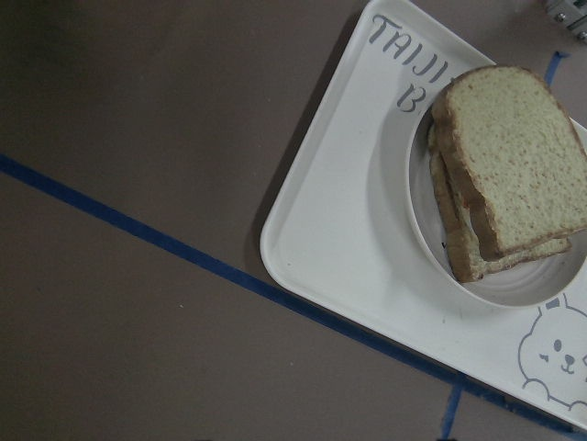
- quick check: the spot at <386, 69> or the spot at <237, 343> closer to cam?
- The spot at <237, 343>, by the look of it.
- quick check: the spot at <397, 333> or the spot at <22, 71> closer to cam?
- The spot at <22, 71>, by the look of it.
- quick check: the spot at <251, 73> or the spot at <514, 272> closer to cam?
- The spot at <251, 73>, by the look of it.
- quick check: the tray at <330, 240> or the spot at <141, 296> closer to cam?
- The spot at <141, 296>, by the look of it.
- At what distance from the camera does the sandwich at <508, 165> appear? No need to be exact.
- About 32 cm from the camera.
